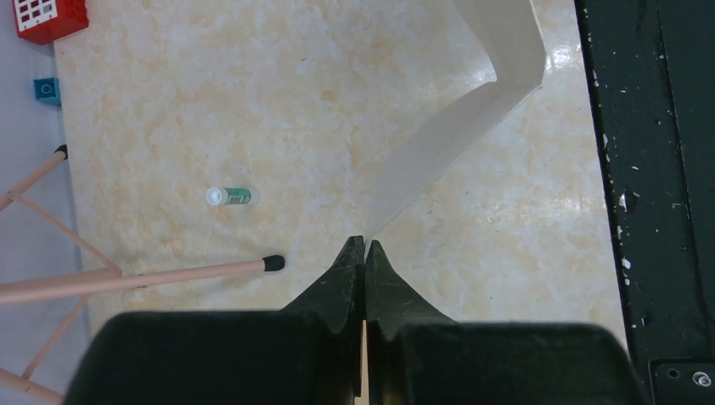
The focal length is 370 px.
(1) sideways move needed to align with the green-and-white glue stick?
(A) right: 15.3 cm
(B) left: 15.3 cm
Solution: B
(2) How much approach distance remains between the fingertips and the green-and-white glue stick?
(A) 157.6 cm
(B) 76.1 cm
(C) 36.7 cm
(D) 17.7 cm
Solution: D
